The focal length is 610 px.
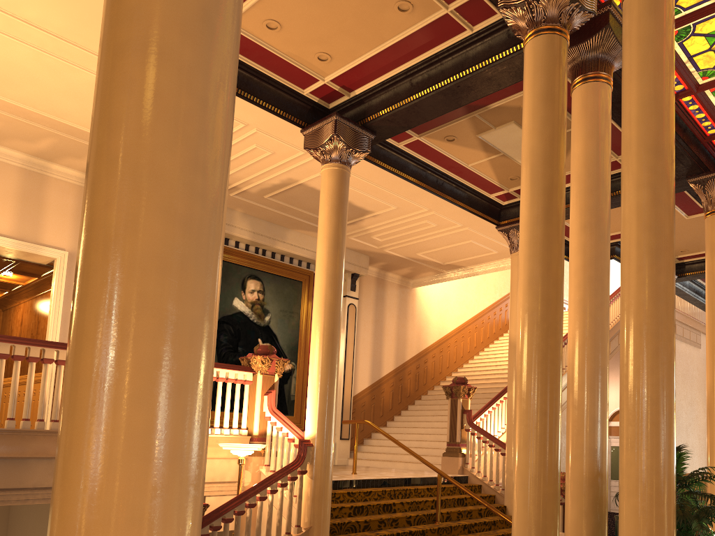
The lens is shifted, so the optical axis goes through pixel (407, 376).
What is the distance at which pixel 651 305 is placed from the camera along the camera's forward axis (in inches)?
157

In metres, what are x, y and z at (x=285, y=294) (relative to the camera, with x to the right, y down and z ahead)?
(-2.52, -1.71, 12.68)

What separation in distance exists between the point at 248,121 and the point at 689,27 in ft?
17.7

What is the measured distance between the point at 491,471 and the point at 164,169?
9540 mm

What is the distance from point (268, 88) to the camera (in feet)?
23.2

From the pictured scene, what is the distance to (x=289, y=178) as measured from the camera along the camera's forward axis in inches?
391

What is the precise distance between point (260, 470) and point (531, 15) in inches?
225

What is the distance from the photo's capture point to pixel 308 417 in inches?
278

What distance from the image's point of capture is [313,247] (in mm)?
12802

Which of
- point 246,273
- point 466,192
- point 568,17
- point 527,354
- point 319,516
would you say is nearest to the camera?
point 527,354

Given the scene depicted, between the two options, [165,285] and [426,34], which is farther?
[426,34]

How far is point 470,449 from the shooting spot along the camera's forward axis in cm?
1131

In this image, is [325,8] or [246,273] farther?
[246,273]

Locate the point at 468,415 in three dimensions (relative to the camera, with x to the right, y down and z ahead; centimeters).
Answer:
(116, 71, 1096)

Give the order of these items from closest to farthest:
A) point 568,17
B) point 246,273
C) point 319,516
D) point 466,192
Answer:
point 568,17, point 319,516, point 466,192, point 246,273

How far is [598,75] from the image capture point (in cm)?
540

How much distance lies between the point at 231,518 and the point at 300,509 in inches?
35.1

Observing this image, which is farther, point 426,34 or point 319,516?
point 319,516

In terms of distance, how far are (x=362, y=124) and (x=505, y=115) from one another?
1.81m

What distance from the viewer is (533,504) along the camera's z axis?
4410mm

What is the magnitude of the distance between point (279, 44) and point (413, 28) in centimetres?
144

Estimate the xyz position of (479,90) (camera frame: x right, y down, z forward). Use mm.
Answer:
(758, -3095, 6573)

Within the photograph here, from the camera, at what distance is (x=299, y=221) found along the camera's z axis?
11914 mm
